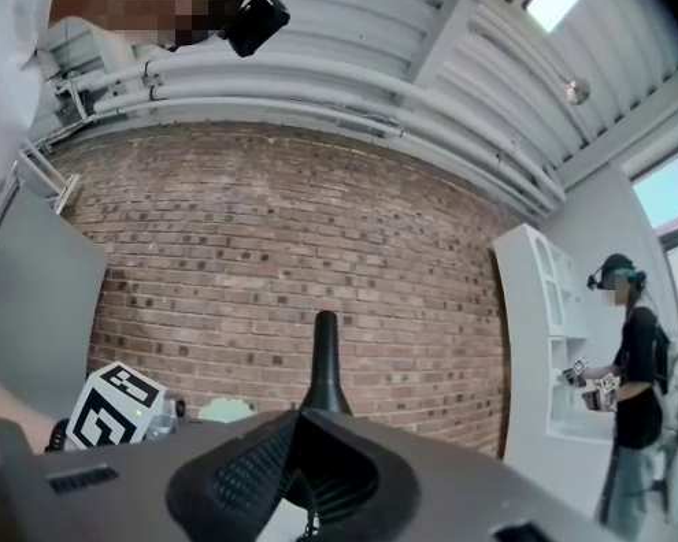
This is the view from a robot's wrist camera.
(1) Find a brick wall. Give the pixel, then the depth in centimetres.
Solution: <274, 253>, 84.6cm
